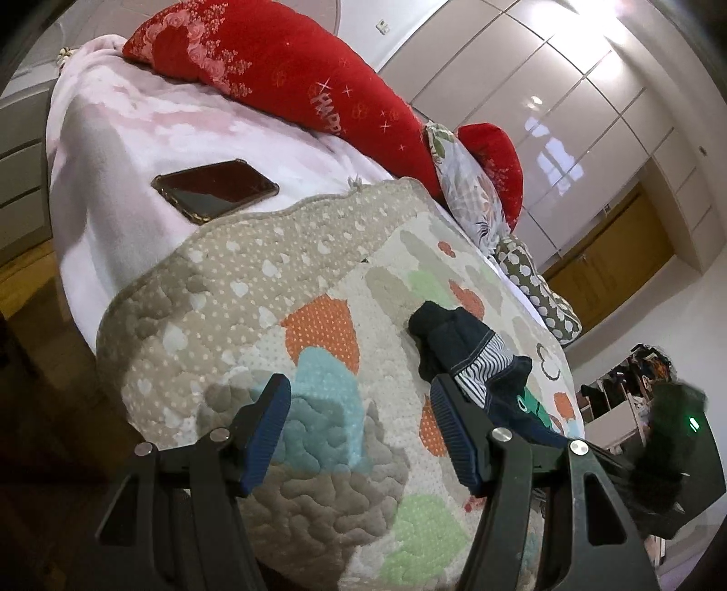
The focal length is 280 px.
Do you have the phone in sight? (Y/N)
Y.
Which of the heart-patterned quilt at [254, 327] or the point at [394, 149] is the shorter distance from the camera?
When the heart-patterned quilt at [254, 327] and the point at [394, 149] are compared by distance to the camera, the closer is the heart-patterned quilt at [254, 327].
